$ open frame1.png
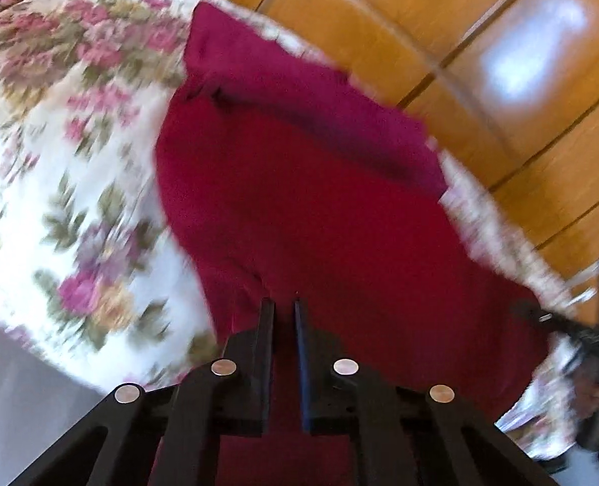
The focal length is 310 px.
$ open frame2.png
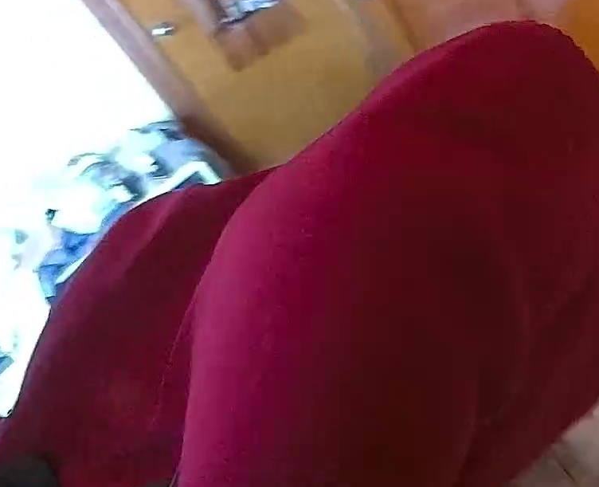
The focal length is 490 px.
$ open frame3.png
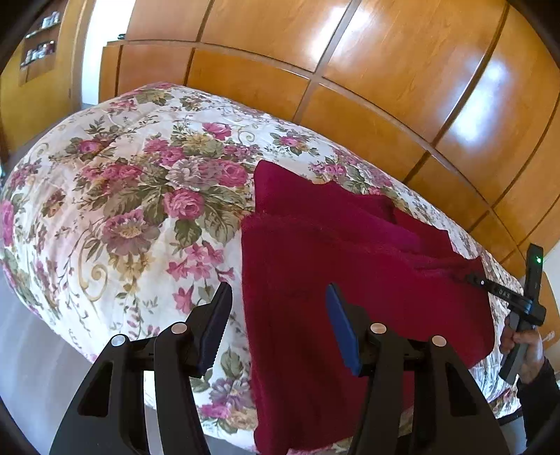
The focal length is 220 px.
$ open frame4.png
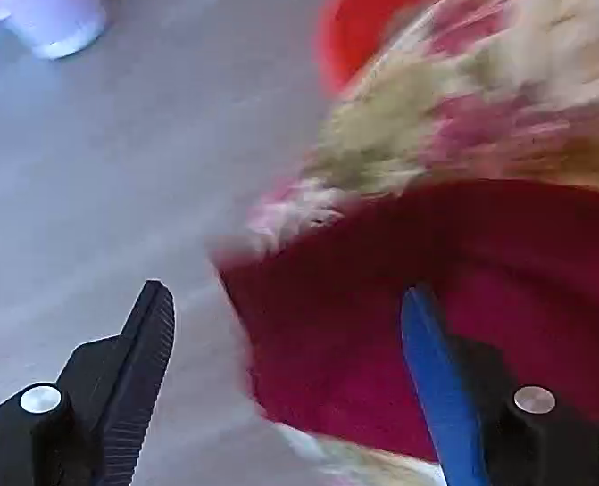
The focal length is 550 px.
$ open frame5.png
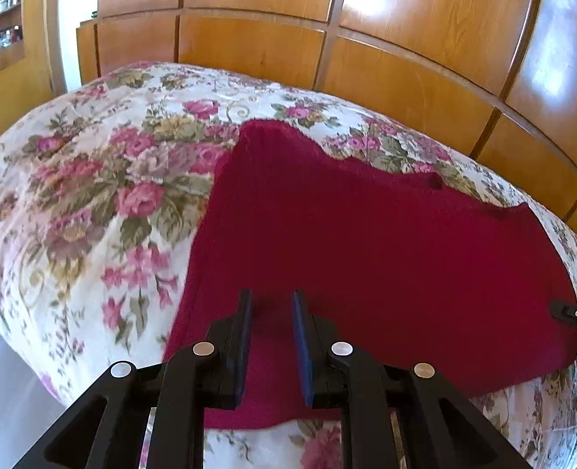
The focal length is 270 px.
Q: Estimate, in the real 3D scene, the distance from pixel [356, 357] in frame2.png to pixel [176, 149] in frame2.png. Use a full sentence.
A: A string stretched from pixel [356, 357] in frame2.png to pixel [176, 149] in frame2.png would measure 72.5 inches.
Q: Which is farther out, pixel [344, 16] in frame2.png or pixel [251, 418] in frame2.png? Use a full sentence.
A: Seen from the camera, of pixel [344, 16] in frame2.png and pixel [251, 418] in frame2.png the further one is pixel [344, 16] in frame2.png.
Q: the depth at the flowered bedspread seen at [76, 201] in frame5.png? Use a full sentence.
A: Along the camera's viewing axis, the flowered bedspread seen at [76, 201] in frame5.png is 7.6 inches out.
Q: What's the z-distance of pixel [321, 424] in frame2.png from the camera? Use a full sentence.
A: In camera coordinates, pixel [321, 424] in frame2.png has a depth of 2.8 inches.
